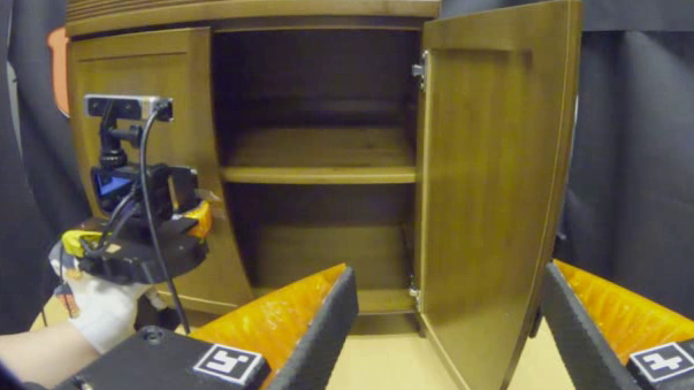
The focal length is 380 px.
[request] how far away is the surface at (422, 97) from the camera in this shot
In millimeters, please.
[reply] 413 mm.
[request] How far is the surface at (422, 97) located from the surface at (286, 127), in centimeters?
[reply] 38.1 cm.
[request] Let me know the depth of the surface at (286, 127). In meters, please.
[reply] 0.726 m.
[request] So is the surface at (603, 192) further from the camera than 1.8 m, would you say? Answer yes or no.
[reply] No.
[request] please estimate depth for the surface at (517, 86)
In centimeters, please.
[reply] 19.9 cm.
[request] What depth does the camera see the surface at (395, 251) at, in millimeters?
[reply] 784 mm.
